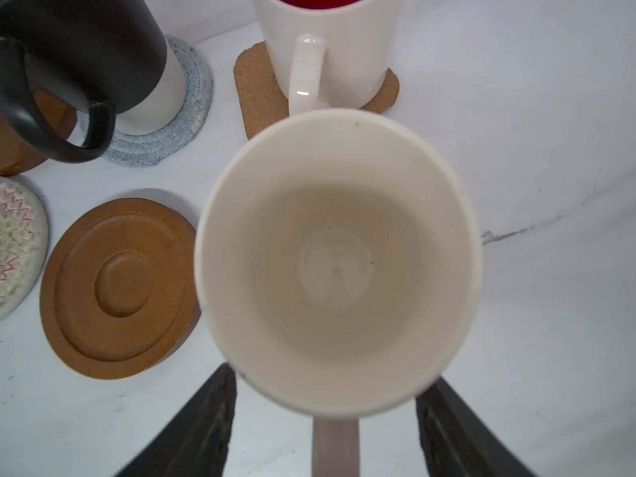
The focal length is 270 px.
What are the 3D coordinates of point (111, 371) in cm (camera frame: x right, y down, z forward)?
(-12.8, 7.6, 17.0)

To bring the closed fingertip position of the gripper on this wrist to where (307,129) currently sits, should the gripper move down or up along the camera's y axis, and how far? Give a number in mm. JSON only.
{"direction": "up", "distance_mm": 80}

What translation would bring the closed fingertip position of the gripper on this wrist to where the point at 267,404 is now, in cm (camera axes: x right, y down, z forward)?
(-3.4, 4.9, 7.4)

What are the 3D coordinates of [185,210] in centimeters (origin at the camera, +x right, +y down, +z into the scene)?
(-9.5, -2.0, 19.4)

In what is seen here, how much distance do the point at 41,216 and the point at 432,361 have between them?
264 millimetres

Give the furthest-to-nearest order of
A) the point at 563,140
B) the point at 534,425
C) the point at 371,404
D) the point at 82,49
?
the point at 563,140 > the point at 534,425 > the point at 82,49 > the point at 371,404

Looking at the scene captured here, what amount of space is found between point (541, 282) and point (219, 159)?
23.5 cm

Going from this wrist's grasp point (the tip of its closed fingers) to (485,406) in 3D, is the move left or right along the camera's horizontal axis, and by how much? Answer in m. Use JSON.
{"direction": "right", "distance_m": 0.099}

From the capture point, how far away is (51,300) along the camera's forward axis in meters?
0.18

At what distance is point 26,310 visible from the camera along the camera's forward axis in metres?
0.19

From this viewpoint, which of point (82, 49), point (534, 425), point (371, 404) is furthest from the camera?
point (534, 425)

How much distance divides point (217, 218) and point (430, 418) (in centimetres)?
8.9

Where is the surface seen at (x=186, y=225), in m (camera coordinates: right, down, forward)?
(-0.088, -0.008, 0.181)

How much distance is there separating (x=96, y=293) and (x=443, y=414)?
21.0cm

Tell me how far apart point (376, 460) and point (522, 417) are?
0.296ft

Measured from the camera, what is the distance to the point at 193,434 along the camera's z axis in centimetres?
6.9

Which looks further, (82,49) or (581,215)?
(581,215)

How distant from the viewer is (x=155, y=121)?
190 millimetres

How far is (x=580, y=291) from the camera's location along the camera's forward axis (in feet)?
0.56

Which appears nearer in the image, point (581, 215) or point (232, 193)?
point (232, 193)

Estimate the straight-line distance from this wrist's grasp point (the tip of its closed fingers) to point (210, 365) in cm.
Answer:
11.1

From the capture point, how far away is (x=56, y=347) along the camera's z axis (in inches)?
6.85

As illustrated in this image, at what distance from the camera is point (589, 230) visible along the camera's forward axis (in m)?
0.17

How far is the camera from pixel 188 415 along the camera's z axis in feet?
0.24

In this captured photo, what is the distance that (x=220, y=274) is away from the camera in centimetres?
8.0

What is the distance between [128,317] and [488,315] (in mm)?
232
